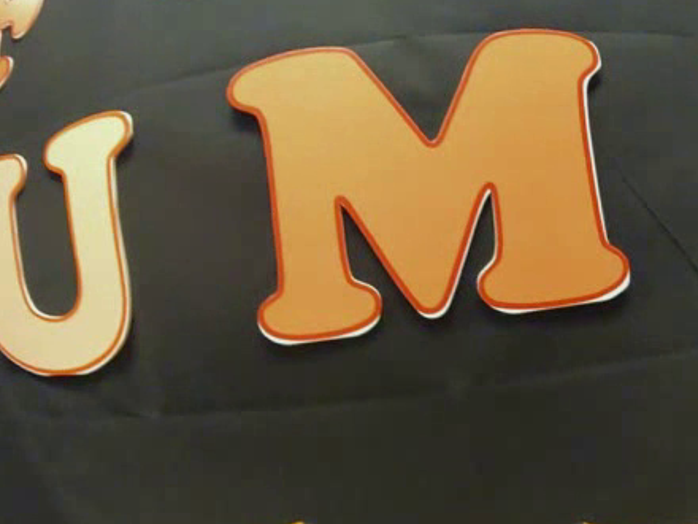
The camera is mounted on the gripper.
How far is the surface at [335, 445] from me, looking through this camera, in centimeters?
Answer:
I'd estimate 51.0 centimeters.
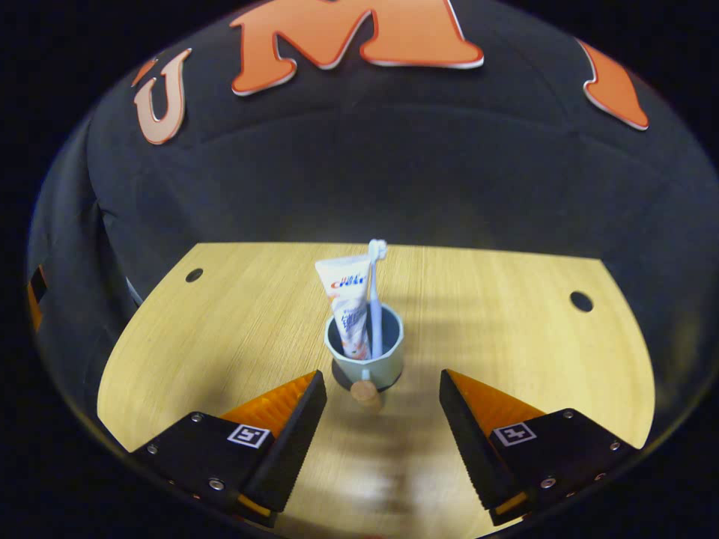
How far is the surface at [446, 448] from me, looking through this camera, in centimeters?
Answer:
I'd estimate 17.1 centimeters.
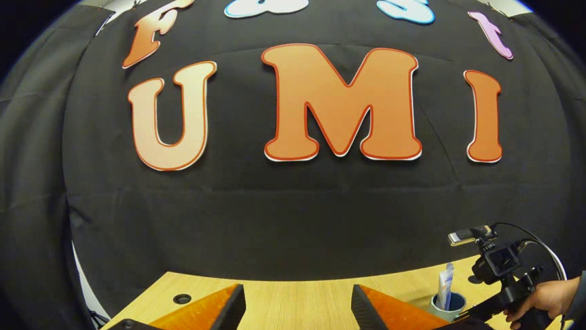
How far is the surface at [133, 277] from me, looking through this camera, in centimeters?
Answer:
I'd estimate 59.6 centimeters.
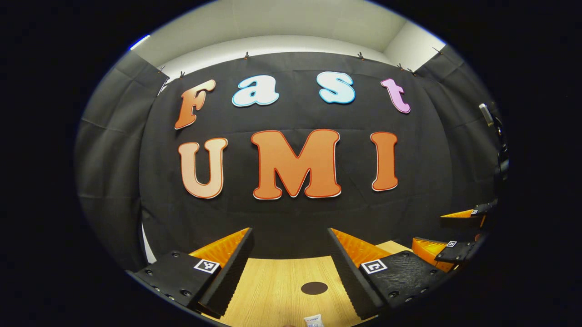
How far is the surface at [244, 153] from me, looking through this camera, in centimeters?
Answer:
I'd estimate 55.5 centimeters.
